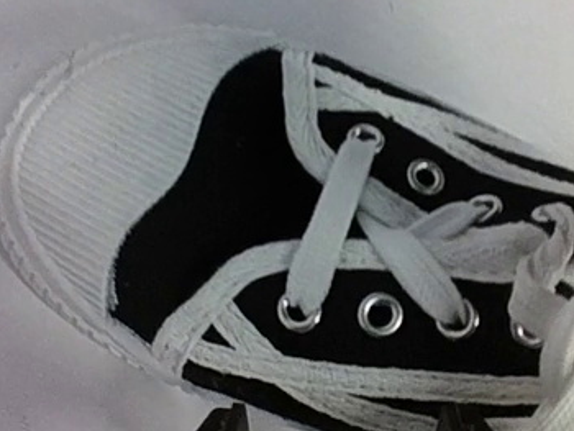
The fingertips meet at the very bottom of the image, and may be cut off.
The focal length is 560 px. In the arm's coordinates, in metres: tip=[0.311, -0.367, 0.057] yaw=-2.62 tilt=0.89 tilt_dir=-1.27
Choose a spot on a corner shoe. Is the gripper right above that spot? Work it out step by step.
Corner shoe: at (282, 230)
Where the gripper would land: (347, 426)
Gap right in the image ≈ -0.012 m
Gap up in the image ≈ 0.039 m
Image right, in the arm's axes = (cos(yaw), sin(yaw)) = (cos(-2.62), sin(-2.62)) = (-0.867, -0.498)
Image up, in the arm's axes = (-sin(yaw), cos(yaw)) = (0.498, -0.867)
Move = gap right × image right + gap up × image up = -0.012 × (-0.867, -0.498) + 0.039 × (0.498, -0.867) = (0.030, -0.028) m
New position = tip + move = (0.311, -0.367) + (0.030, -0.028) = (0.341, -0.395) m
Length of the move = √(0.030² + (-0.028)²) = 0.041 m
Lined up (within 0.02 m)? 0.041 ≥ 0.02, so no
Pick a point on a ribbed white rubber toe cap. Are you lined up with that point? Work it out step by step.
Ribbed white rubber toe cap: at (99, 140)
Where the gripper would land: (347, 426)
Gap right in the image ≈ -0.054 m
Gap up in the image ≈ 0.057 m
Image right, in the arm's axes = (cos(yaw), sin(yaw)) = (cos(-2.62), sin(-2.62)) = (-0.867, -0.498)
Image up, in the arm's axes = (-sin(yaw), cos(yaw)) = (0.498, -0.867)
Move = gap right × image right + gap up × image up = -0.054 × (-0.867, -0.498) + 0.057 × (0.498, -0.867) = (0.075, -0.023) m
New position = tip + move = (0.311, -0.367) + (0.075, -0.023) = (0.386, -0.390) m
Length of the move = √(0.075² + (-0.023)²) = 0.078 m
Lined up (within 0.02 m)? 0.078 ≥ 0.02, so no
